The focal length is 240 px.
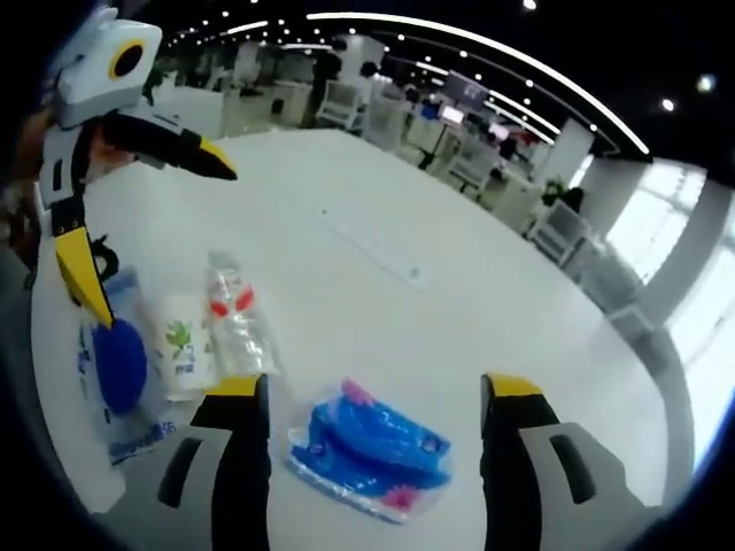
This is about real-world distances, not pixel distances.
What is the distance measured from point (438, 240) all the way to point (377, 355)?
32.0cm

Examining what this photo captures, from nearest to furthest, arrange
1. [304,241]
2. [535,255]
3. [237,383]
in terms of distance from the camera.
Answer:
[237,383], [304,241], [535,255]

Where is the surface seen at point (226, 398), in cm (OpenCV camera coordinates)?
(-5.7, 5.0, 7.4)

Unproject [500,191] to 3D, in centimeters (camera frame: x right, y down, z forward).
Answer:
(154.1, -96.9, 255.1)

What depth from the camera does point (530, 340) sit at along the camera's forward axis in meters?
0.372

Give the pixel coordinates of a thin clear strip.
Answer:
(368, 241)

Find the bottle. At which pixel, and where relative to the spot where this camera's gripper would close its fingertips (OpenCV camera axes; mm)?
[236,327], offset (-130, -6, 56)

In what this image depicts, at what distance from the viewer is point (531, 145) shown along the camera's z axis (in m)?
3.936

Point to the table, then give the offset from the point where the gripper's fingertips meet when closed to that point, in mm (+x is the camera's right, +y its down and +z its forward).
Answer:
[459,287], offset (143, -26, 285)

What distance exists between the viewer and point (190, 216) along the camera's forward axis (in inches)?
12.54

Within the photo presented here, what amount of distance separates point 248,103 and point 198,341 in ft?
17.807

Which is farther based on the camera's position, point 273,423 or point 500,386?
point 273,423

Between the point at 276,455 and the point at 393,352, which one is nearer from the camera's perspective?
the point at 276,455

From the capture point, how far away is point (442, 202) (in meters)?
0.700

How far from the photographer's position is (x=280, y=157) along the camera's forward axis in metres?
0.580

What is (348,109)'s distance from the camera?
95.63 inches

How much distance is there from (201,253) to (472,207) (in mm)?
798

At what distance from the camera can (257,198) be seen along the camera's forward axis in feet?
1.356

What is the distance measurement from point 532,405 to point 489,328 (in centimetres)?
32.5

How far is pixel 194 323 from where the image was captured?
16.3 cm

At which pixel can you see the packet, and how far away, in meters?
(370, 450), 0.160 meters
